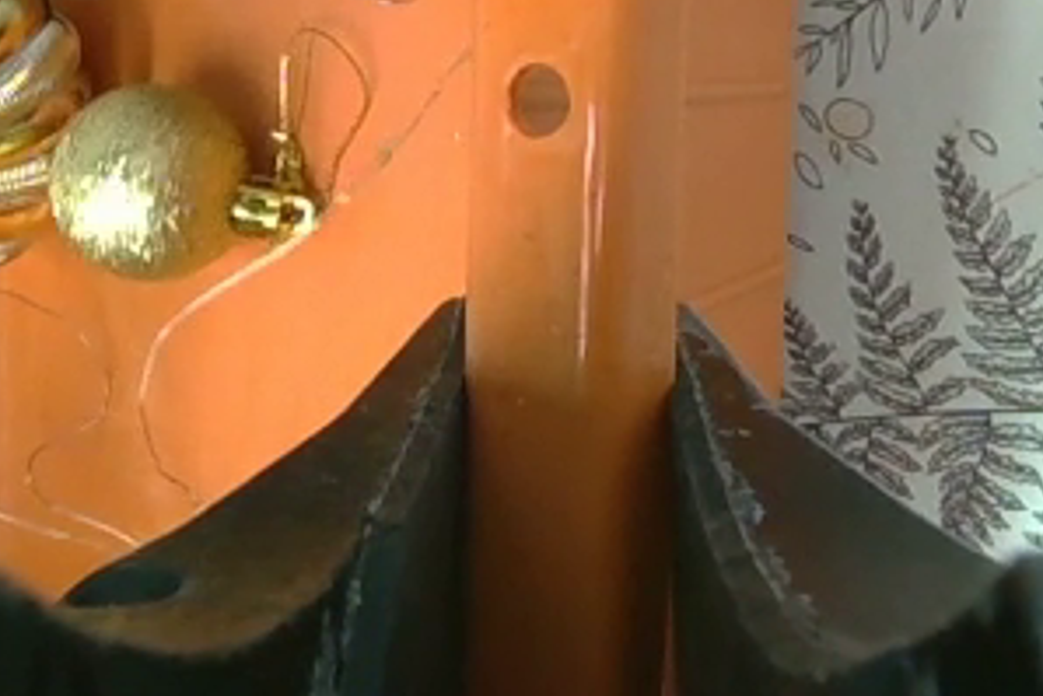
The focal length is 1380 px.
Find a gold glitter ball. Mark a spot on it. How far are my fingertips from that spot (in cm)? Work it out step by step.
Where the fingertips would meet: at (557, 340), depth ≈ 14.9 cm
Gold glitter ball: at (152, 166), depth ≈ 24.6 cm
Ahead = object depth − fingertip depth = 24.6 − 14.9 = 9.7 cm
Right of the fingertips ≈ -7.4 cm
Down from the fingertips ≈ -1.9 cm
Distance = √(ahead² + right² + down²) = √(9.7² + (-7.4)² + (-1.9)²) = 12.3 cm
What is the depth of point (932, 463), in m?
0.22
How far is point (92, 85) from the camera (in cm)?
28.0
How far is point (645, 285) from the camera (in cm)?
11.1
